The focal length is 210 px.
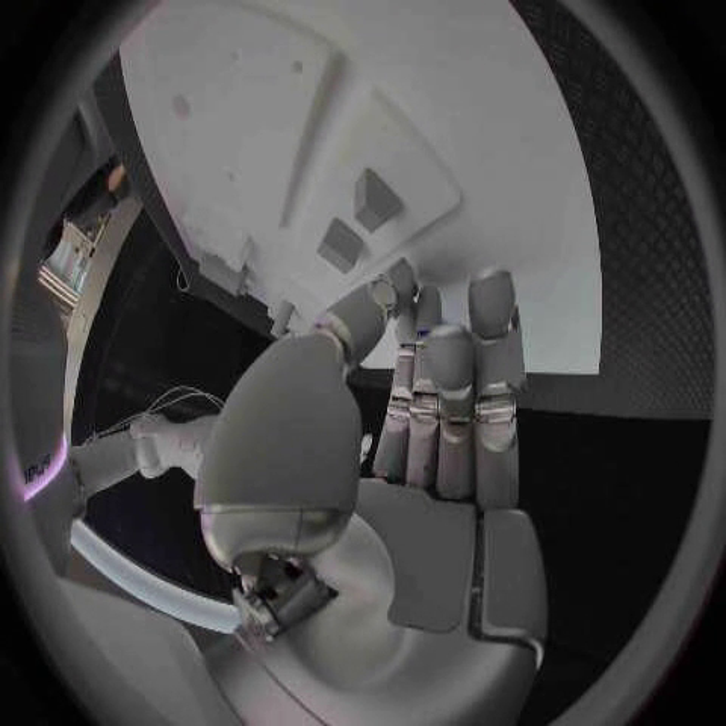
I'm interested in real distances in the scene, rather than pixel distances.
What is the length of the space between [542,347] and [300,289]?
0.231 metres

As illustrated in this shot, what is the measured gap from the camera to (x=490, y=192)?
0.066 m

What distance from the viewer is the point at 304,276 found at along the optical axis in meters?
0.185

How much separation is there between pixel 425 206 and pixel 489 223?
0.032 meters

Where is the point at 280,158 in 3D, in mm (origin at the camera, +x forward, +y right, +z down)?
(78, -43, -82)

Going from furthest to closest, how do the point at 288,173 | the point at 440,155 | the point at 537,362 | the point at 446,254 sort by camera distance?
1. the point at 537,362
2. the point at 446,254
3. the point at 288,173
4. the point at 440,155

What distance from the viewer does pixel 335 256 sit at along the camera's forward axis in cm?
10.5

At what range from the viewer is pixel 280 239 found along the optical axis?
0.152 m

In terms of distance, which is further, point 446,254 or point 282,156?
point 446,254

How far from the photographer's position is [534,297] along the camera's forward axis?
9.7 cm

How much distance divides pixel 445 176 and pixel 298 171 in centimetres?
7.6

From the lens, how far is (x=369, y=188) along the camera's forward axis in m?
0.071

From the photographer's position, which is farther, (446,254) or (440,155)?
(446,254)

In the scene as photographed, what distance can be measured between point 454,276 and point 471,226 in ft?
0.115

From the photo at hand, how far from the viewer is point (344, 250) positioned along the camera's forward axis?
4.10 inches

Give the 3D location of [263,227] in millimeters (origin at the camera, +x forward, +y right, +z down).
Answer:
(143, -84, -88)

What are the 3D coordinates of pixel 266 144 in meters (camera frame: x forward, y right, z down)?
(0.073, -0.049, -0.086)

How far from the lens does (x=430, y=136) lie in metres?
0.059

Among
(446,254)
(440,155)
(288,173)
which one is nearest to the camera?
(440,155)

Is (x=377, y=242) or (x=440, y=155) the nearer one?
(x=440, y=155)

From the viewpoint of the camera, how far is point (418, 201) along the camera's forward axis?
0.079 m

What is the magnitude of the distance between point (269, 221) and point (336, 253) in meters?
0.067

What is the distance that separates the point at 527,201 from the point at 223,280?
284 millimetres
